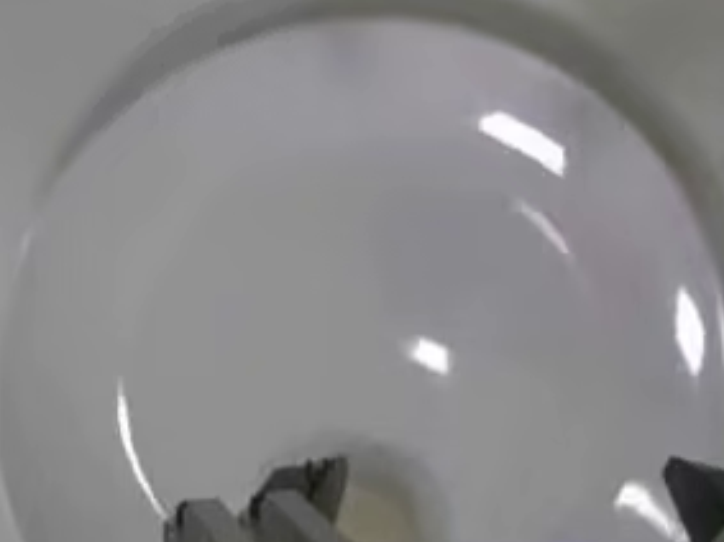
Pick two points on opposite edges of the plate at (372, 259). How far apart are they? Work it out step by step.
Real span ≈ 32.6 cm
Opposite edges: (1, 414), (705, 215)
Span in pixels = √((705 - 1)² + (414 - 215)²) = 732 px
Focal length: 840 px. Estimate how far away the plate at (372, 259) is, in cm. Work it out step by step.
Distance from the camera = focal length · real span / span in pixels = 840 · 32.6 / 732 = 37.4 cm
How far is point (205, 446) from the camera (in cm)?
37.6
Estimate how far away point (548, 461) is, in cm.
40.4
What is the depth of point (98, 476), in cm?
36.9
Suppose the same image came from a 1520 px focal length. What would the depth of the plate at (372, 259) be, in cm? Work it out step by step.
Distance from the camera = focal length · real span / span in pixels = 1520 · 32.6 / 732 = 67.7 cm
